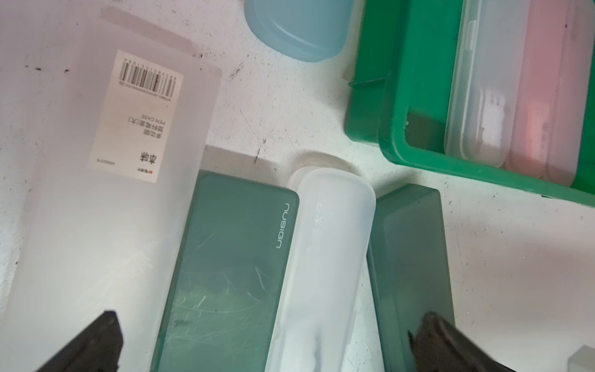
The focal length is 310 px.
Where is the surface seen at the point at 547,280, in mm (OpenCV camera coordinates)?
(323, 113, 450)

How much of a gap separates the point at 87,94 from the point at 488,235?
396 mm

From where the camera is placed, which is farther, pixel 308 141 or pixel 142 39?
pixel 308 141

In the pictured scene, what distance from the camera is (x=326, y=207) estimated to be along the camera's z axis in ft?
0.733

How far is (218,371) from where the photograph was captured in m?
0.192

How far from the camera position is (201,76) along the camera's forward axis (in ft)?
0.513

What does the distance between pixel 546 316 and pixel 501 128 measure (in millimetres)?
289

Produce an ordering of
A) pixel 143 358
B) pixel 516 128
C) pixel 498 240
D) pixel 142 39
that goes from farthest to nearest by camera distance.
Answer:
pixel 498 240, pixel 516 128, pixel 143 358, pixel 142 39

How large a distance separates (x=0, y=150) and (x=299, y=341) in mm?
210

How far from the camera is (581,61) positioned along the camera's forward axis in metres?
0.384

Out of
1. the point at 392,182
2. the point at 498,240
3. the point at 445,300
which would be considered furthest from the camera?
the point at 498,240

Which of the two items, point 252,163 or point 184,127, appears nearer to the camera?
point 184,127

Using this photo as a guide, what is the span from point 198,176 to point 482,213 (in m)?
0.313

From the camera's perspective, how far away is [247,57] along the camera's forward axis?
0.193 m

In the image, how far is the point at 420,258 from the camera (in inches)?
10.91

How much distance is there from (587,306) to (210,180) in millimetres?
623

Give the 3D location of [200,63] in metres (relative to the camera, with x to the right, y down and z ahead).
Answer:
(-0.053, -0.062, 0.156)

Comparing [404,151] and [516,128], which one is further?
[516,128]

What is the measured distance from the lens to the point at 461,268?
345 mm

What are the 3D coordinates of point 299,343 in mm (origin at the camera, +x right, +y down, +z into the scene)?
(0, 104, 230)

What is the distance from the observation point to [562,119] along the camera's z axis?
0.376 m

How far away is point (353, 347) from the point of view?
0.278m

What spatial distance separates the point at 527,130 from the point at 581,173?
0.129 metres
